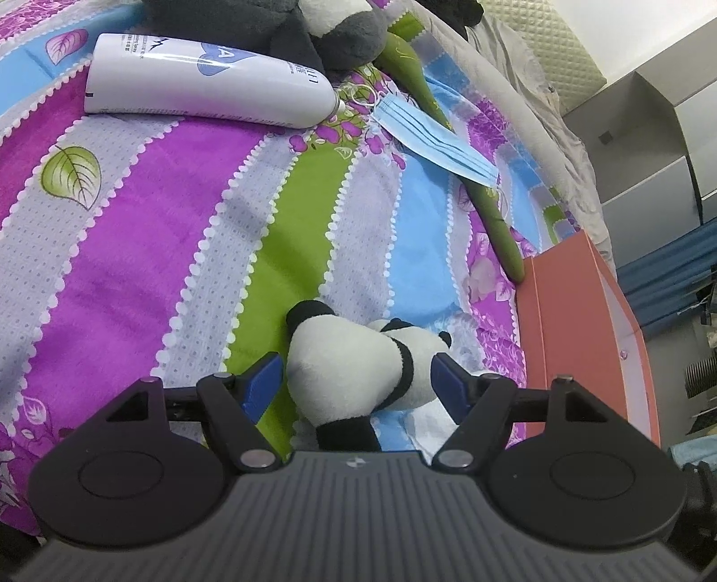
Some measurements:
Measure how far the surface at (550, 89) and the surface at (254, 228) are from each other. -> 1.416m
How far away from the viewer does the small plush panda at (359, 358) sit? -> 0.142m
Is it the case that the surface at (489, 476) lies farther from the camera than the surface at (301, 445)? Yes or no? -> no
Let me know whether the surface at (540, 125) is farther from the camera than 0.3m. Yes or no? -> yes
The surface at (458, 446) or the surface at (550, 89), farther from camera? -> the surface at (550, 89)
